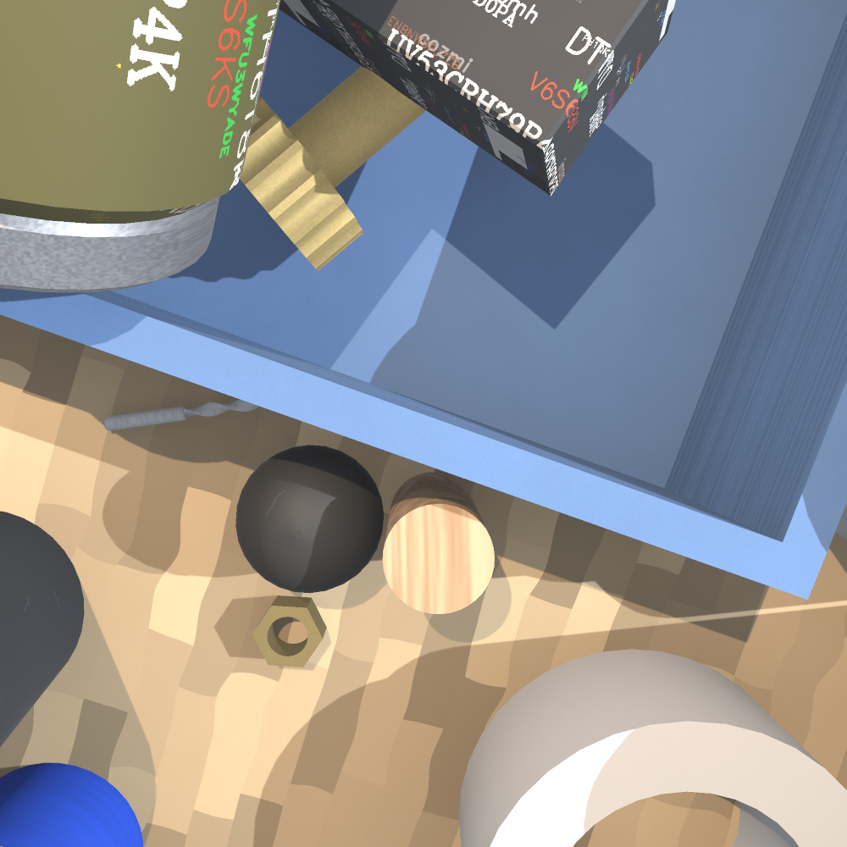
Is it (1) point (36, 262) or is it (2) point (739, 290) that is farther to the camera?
(2) point (739, 290)

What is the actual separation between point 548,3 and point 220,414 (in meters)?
0.148

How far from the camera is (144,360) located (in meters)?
0.148

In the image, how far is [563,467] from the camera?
0.151 m

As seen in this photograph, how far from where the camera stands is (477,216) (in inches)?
8.56

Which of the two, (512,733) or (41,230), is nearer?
(41,230)

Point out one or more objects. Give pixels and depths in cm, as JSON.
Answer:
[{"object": "ball", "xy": [309, 518], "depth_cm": 18.4}, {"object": "cylinder", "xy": [436, 545], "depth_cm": 17.2}]

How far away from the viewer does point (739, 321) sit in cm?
21.3

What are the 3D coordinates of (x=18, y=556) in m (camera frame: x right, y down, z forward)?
(-0.116, 0.038, 0.199)

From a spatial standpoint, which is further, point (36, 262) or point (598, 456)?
point (598, 456)

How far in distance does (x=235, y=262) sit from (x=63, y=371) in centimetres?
6.6

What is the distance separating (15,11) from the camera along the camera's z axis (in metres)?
0.096

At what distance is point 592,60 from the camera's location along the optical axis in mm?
137

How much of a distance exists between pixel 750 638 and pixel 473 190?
0.564 ft

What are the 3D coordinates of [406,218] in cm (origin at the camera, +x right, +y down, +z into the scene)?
(-0.5, -6.4, 21.7)

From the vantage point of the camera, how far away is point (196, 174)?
13.0 centimetres

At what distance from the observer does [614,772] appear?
0.184 meters

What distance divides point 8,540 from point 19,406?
0.045 metres
